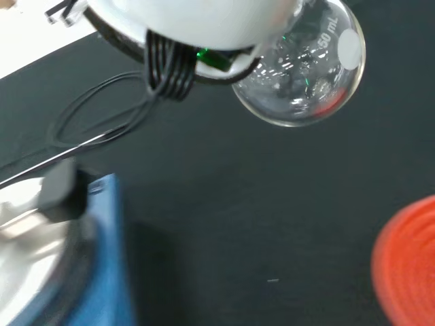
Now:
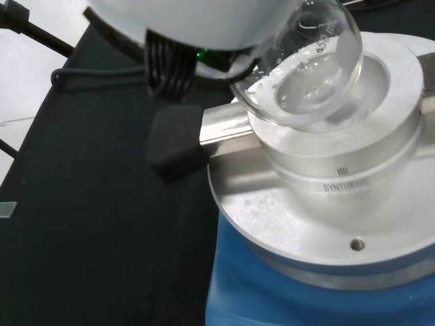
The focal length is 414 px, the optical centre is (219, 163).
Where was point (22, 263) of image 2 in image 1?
out of view
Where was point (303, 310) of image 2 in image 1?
out of view
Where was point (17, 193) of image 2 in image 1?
out of view
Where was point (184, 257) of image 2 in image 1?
out of view
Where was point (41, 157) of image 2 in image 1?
out of view
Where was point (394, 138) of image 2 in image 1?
out of view
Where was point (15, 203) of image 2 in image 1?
out of view
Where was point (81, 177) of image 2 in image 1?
out of view
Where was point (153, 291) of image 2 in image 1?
out of view
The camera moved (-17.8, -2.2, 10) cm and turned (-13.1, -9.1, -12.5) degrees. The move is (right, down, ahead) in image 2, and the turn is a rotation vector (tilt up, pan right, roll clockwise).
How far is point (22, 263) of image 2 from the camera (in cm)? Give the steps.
In image 1: out of view, so can't triangulate
Depth ≈ 36.6 cm
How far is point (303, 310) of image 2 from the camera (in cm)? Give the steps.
In image 1: out of view, so can't triangulate
Depth ≈ 19.6 cm
